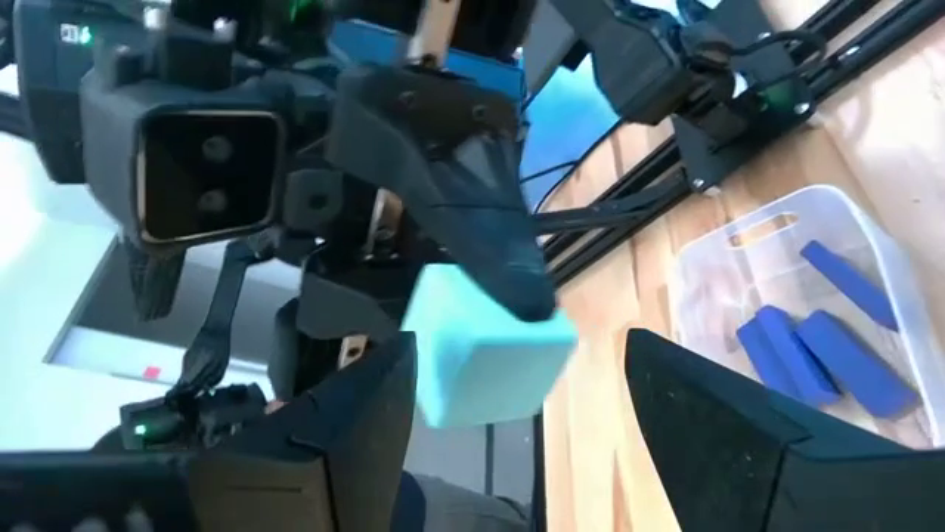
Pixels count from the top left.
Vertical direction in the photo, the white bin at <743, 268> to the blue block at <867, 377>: down.
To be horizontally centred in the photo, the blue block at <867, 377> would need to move left.
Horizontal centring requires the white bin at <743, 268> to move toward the left.
